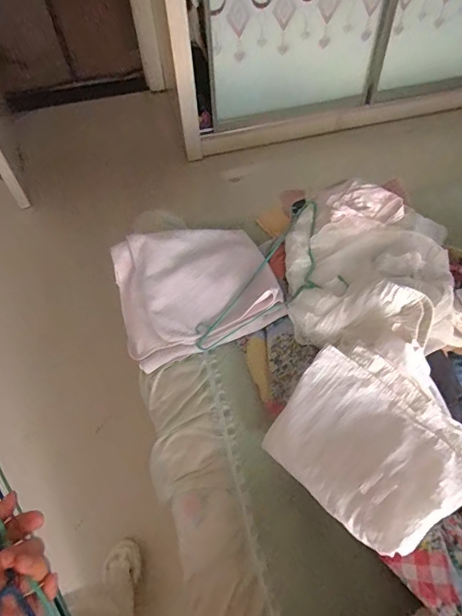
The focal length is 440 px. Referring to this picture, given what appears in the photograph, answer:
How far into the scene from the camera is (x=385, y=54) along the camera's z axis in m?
1.855

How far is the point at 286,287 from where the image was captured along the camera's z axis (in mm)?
933

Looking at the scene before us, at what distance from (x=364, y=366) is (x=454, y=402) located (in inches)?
6.74

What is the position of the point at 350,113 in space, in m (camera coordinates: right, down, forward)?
(0.562, -0.914, 2.059)

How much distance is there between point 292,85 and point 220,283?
1.339 metres

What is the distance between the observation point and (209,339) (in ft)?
2.911

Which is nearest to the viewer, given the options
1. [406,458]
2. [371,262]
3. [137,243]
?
[406,458]

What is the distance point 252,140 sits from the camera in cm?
205.6

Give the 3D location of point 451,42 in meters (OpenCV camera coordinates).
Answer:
(0.926, -1.117, 1.837)

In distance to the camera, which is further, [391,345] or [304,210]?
[304,210]

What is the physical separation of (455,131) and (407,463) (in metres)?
2.015

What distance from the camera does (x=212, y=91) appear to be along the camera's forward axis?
5.997ft

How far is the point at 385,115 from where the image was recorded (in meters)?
2.090

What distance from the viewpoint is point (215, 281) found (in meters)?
0.963

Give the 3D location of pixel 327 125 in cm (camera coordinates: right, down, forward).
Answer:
(45.8, -87.2, 208.5)

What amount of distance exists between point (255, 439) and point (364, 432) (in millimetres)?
205

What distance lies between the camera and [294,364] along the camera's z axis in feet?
2.724

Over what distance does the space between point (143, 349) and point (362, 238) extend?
1.664 ft

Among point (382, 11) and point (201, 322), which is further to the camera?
point (382, 11)

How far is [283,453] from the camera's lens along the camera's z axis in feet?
2.348

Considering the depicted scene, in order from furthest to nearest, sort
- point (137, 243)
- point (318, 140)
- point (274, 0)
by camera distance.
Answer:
point (318, 140) > point (274, 0) > point (137, 243)

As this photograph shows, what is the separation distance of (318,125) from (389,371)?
1675 mm

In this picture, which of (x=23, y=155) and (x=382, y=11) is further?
(x=23, y=155)
